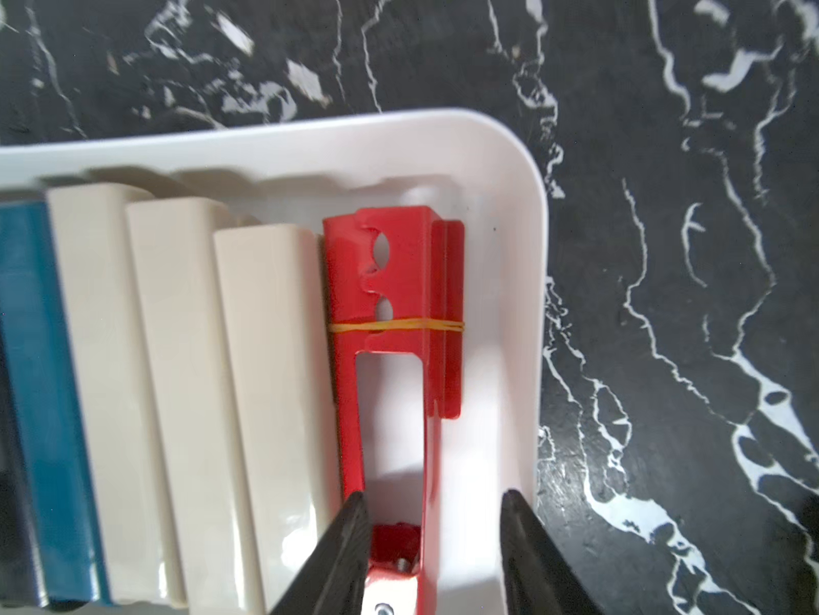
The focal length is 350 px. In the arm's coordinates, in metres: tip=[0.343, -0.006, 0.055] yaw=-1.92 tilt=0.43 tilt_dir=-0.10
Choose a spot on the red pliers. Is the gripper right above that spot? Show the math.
Red pliers: pixel (384, 373)
Where the gripper would land: (451, 443)
Offset right in the picture ≈ -0.026 m
Offset up in the picture ≈ 0.026 m
Picture right, in the arm's axes = (cos(yaw), sin(yaw)) = (cos(-1.92), sin(-1.92)) = (-0.342, -0.940)
Picture up, in the arm's axes = (-sin(yaw), cos(yaw)) = (0.940, -0.342)
Move = offset right × picture right + offset up × picture up = -0.026 × (-0.342, -0.940) + 0.026 × (0.940, -0.342) = (0.033, 0.016) m
New position = tip + move = (0.343, -0.006) + (0.033, 0.016) = (0.376, 0.010) m
Distance to move = √(0.033² + 0.016²) = 0.037 m
Lined up (within 0.02 m)? 0.037 ≥ 0.02, so no
